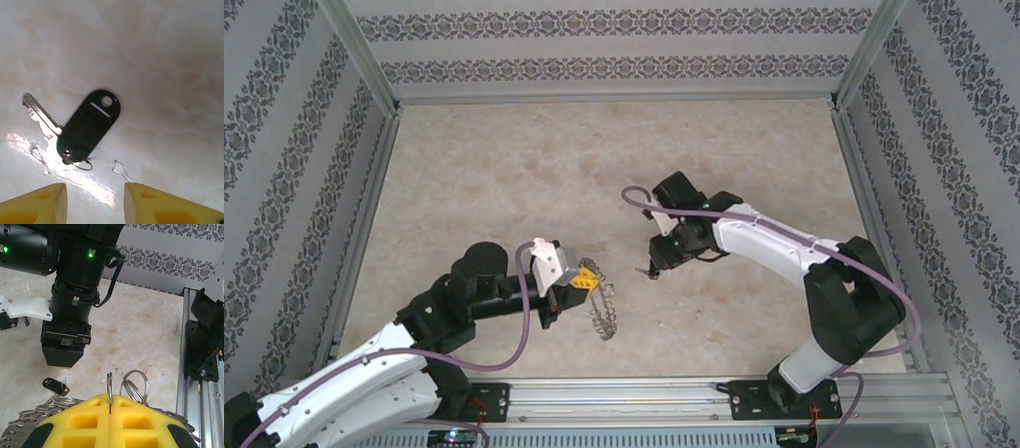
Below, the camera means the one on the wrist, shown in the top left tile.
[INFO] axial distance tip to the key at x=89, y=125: 57 millimetres
